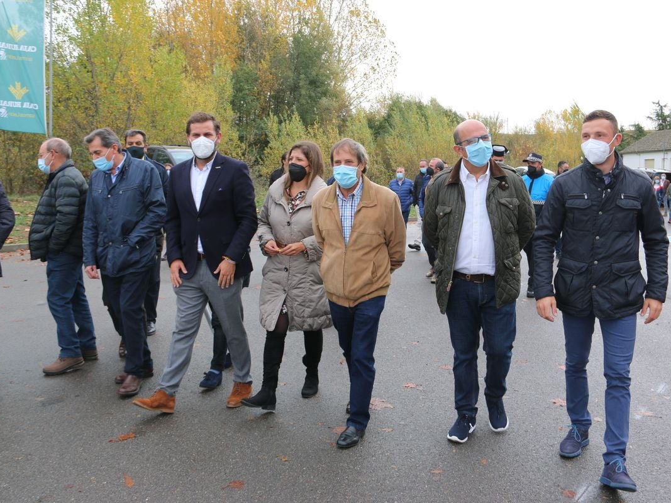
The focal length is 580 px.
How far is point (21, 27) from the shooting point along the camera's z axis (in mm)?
12927

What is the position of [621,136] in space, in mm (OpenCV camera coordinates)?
(1647, -666, 3381)

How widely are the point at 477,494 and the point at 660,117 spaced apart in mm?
77563

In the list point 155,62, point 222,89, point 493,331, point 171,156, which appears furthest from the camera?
point 222,89

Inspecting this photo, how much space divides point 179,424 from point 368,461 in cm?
144

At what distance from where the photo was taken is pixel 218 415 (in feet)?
14.2

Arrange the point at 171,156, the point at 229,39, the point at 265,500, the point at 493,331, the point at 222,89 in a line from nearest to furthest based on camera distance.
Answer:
the point at 265,500 < the point at 493,331 < the point at 171,156 < the point at 222,89 < the point at 229,39

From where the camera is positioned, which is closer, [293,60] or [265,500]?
[265,500]

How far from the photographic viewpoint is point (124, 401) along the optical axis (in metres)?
4.63

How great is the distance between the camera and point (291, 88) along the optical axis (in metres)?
35.0

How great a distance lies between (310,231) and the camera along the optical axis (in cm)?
428

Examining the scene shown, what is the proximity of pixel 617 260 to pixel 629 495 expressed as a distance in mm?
1303

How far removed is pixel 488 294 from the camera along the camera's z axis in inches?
147

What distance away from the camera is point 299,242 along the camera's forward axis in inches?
166

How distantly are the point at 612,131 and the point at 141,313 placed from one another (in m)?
3.69

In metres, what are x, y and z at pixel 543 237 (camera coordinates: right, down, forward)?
(1.29, -0.09, 3.65)

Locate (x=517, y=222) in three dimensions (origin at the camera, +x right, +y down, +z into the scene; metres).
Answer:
(1.18, -0.19, 3.79)

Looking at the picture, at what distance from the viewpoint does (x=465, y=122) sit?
12.7 feet

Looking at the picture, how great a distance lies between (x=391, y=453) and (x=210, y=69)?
1229 inches

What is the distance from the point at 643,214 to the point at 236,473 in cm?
286

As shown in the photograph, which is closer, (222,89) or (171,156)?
(171,156)

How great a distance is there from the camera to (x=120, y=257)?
4642 millimetres

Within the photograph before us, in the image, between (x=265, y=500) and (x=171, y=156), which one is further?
(x=171, y=156)
